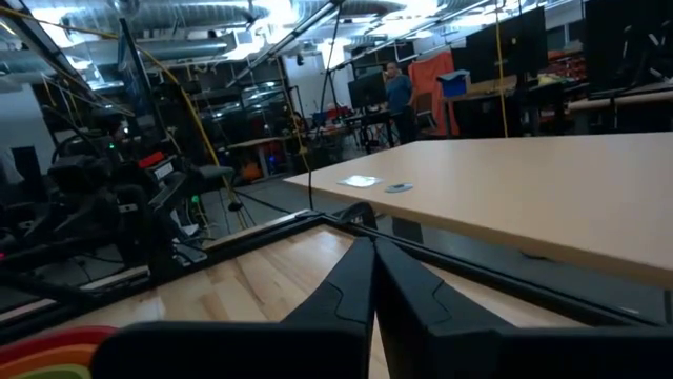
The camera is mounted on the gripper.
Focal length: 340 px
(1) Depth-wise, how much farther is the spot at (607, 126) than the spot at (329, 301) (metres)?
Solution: 2.44 m
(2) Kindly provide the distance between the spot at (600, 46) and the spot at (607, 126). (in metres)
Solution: 0.58 m
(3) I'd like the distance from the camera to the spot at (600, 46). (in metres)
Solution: 2.45 m
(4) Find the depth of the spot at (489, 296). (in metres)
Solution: 0.43 m
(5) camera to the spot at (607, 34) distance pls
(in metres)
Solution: 2.41 m
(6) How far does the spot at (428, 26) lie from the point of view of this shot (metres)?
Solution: 5.83 m
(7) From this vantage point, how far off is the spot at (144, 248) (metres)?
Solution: 0.66 m
